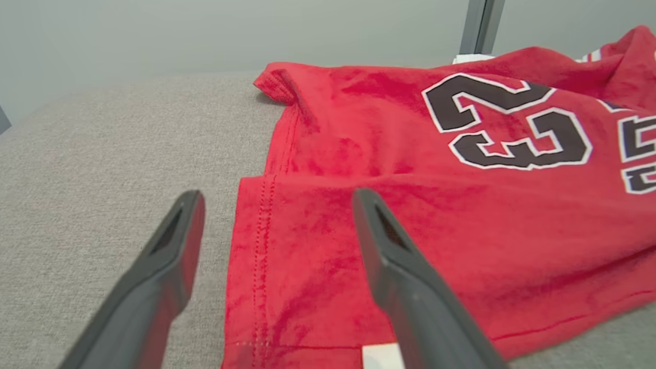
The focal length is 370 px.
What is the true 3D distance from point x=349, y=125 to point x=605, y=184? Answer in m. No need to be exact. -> Roughly 0.16 metres
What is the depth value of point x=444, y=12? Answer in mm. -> Roughly 679 millimetres
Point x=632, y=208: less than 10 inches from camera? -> Yep
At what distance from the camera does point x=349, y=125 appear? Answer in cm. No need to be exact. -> Roughly 29 centimetres
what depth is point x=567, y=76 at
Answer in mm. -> Roughly 289 millimetres
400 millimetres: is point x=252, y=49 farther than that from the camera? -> Yep
